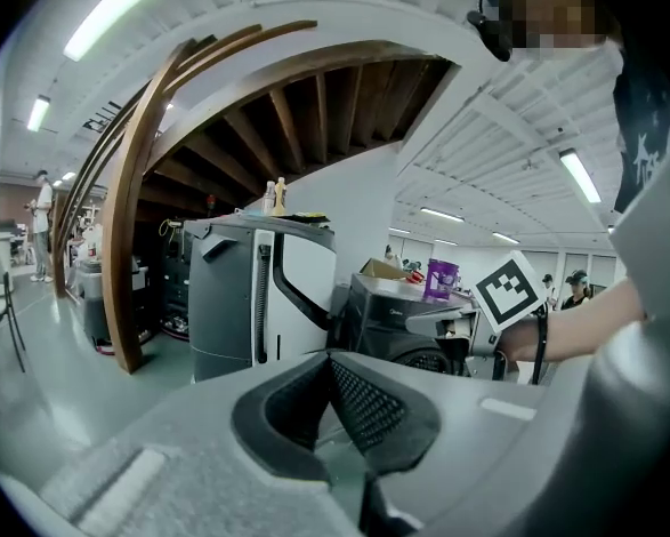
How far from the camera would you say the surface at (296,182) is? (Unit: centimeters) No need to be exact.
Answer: 180 centimeters
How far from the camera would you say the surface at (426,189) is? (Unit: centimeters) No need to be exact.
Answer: 317 centimeters
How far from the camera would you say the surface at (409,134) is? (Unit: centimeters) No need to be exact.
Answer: 160 centimeters
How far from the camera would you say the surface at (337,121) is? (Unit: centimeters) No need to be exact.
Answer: 123 centimeters
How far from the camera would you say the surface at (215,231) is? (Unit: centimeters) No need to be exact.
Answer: 58 centimeters
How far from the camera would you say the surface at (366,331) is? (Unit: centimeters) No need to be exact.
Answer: 60 centimeters
